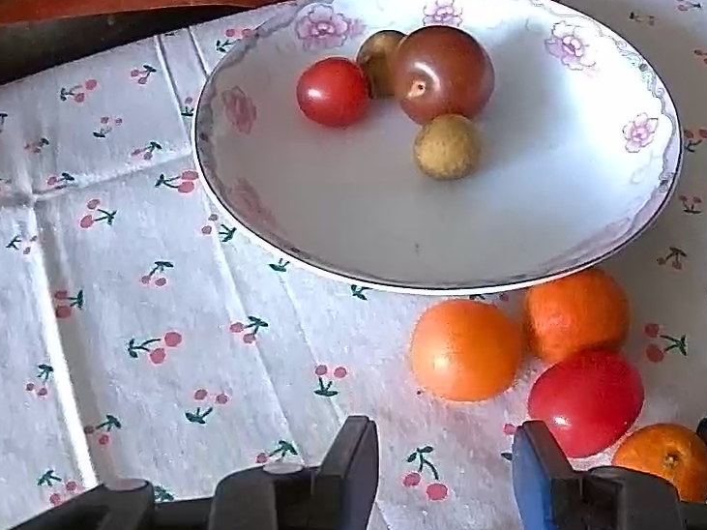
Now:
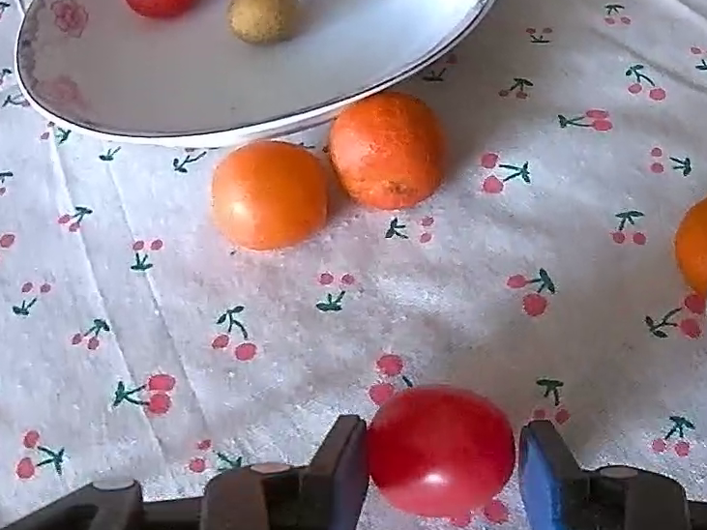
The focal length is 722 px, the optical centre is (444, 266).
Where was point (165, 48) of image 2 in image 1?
[339, 163]
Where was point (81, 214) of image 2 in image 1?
[256, 325]
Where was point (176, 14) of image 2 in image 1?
[347, 126]
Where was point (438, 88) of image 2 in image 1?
hidden
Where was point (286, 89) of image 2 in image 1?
[468, 232]
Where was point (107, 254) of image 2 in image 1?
[288, 374]
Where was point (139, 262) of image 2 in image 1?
[323, 388]
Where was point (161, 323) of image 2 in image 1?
hidden
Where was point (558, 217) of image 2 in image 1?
out of view
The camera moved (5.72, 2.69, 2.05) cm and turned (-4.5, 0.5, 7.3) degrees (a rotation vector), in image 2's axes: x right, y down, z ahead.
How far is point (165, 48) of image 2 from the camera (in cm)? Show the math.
Same point in image 1: (339, 163)
Lens distortion: too large to triangulate
Depth: about 25.4 cm
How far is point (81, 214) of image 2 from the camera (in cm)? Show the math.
Same point in image 1: (256, 325)
Lens distortion: too large to triangulate
Depth: about 21.9 cm
